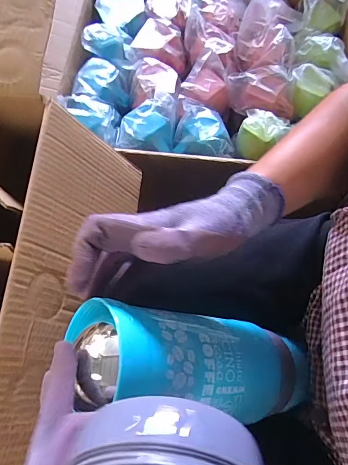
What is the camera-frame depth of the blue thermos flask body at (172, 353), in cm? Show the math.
Edges: (64, 340), (307, 362)
Real span across the line of sight ≈ 22.4 cm
Span in pixels = √((307 - 64)² + (362 - 340)²) = 244 px
Focal length ≈ 370 px
Depth = focal length · real span / span in pixels = 370 · 22.4 / 244 = 34.0 cm
